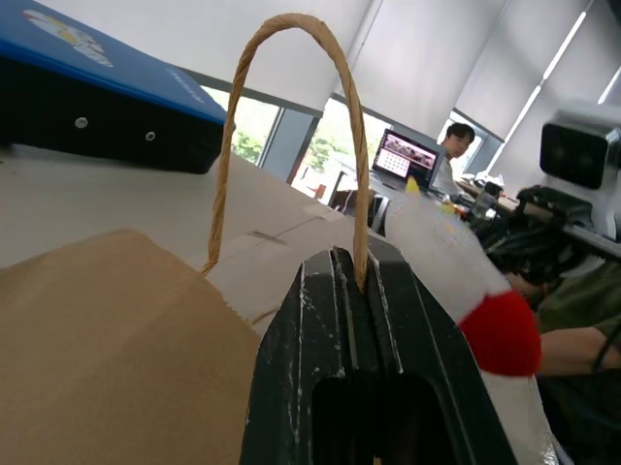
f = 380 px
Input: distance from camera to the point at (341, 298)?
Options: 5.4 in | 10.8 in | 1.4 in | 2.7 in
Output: 2.7 in
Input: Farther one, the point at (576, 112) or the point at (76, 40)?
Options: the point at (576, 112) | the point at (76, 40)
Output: the point at (76, 40)
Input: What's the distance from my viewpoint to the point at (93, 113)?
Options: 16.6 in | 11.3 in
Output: 16.6 in
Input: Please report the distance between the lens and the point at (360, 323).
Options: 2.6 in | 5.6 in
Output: 2.6 in
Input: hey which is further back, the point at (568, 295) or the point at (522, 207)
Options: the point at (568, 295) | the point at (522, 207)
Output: the point at (568, 295)
